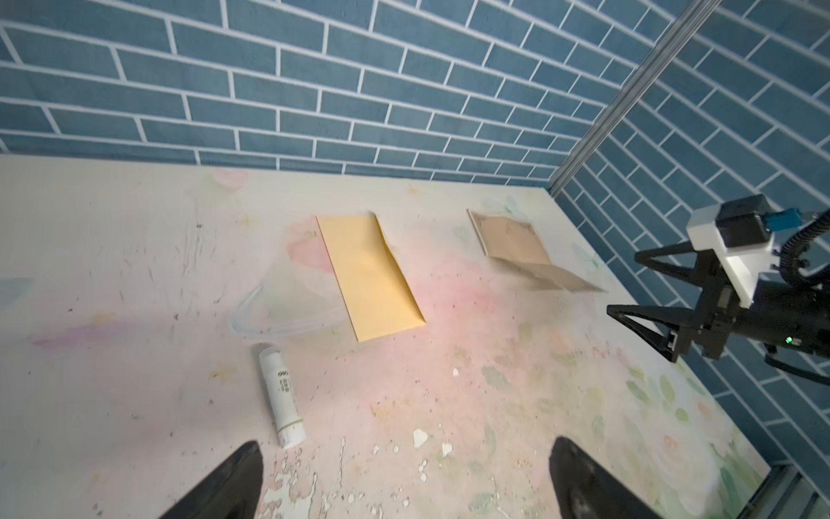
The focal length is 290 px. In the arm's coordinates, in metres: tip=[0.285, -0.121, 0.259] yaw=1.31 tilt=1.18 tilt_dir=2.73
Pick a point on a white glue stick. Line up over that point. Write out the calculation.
White glue stick: at (280, 395)
Going straight down, the gripper lands at: (310, 511)
Offset right in the image ≈ -0.050 m
Offset up in the image ≈ 0.089 m
Image right, in the arm's axes = (cos(yaw), sin(yaw)) = (cos(1.31), sin(1.31)) = (0.258, 0.966)
Image up, in the arm's axes = (-sin(yaw), cos(yaw)) = (-0.966, 0.258)
Move = offset right × image right + offset up × image up = -0.050 × (0.258, 0.966) + 0.089 × (-0.966, 0.258) = (-0.099, -0.025) m
Goal = tip + move = (0.285, -0.121) + (-0.099, -0.025) = (0.186, -0.146) m
Distance to move = √((-0.099)² + (-0.025)²) = 0.102 m
Lined up already (within 0.02 m)? 0.102 ≥ 0.02, so no
